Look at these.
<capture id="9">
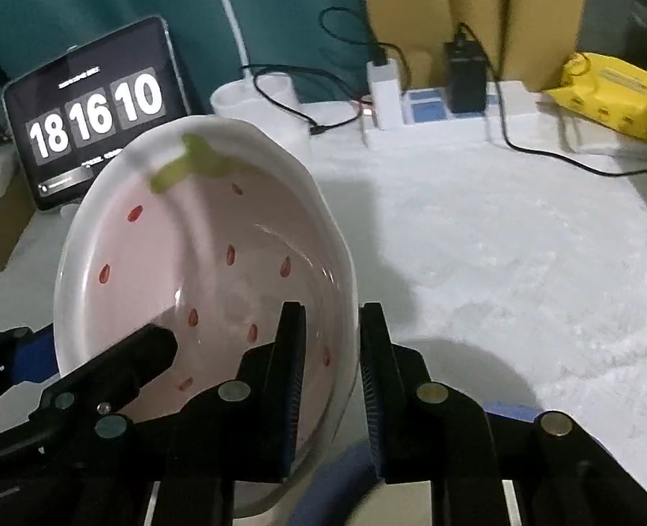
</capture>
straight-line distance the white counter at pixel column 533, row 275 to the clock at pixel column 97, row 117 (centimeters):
48
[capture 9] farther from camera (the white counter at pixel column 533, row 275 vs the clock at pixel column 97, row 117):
clock
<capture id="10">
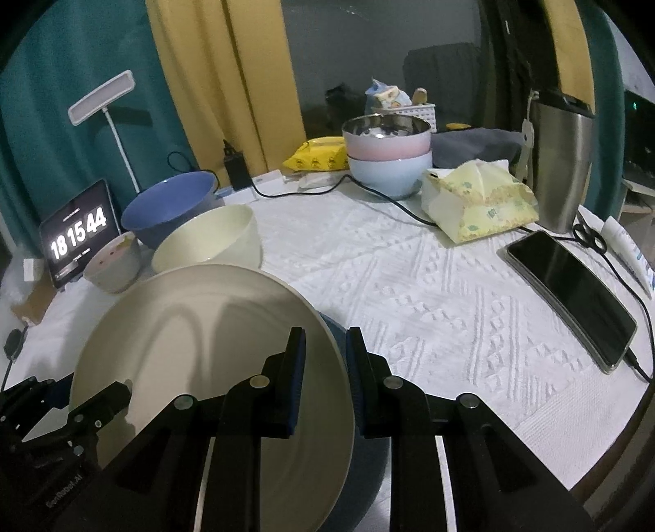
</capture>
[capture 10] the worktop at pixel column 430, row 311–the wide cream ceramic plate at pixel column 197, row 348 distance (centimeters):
18
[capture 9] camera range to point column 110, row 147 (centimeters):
42
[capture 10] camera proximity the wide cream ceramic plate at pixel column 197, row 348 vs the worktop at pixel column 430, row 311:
wide cream ceramic plate
